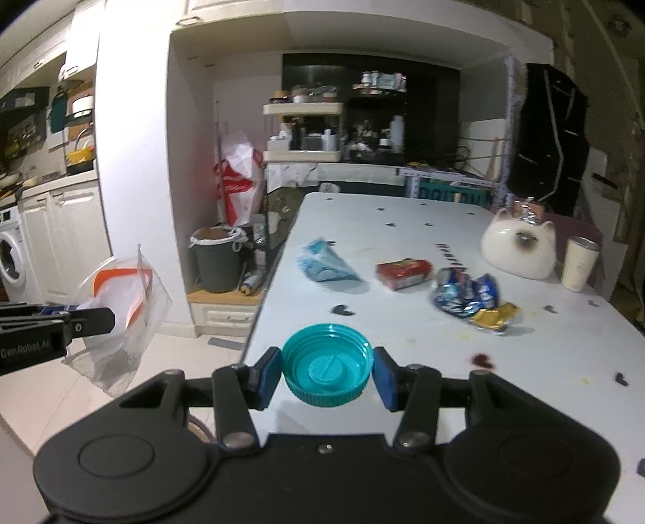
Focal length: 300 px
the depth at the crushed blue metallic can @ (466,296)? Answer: 38.4 cm, roughly.
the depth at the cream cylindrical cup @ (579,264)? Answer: 45.0 cm, roughly.
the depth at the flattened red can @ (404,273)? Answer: 46.6 cm, roughly.
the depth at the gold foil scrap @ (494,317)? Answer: 35.6 cm, roughly.
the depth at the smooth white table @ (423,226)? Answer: 78.2 cm, roughly.
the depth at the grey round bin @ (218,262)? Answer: 132.2 cm, roughly.
